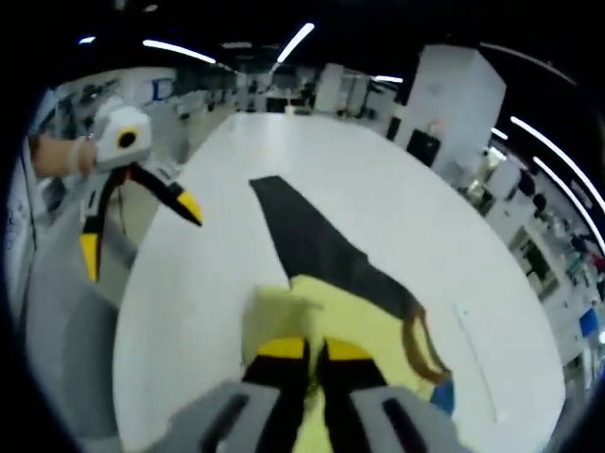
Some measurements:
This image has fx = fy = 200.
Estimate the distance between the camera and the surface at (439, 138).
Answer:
189.6 centimeters.
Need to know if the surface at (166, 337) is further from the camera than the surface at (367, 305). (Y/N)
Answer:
N.
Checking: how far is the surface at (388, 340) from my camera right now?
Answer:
24.3 centimeters.
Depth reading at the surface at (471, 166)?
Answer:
168.2 centimeters.
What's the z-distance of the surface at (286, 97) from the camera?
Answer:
404.3 centimeters.
